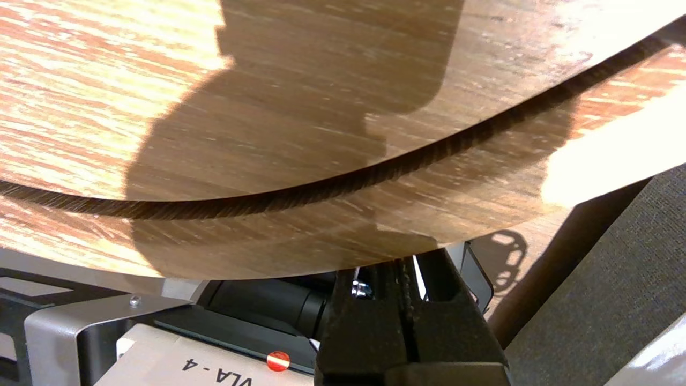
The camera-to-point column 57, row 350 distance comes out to 31.0 centimetres.
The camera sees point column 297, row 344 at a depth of 34.8 centimetres.
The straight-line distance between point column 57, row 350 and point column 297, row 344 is 21.7 centimetres.
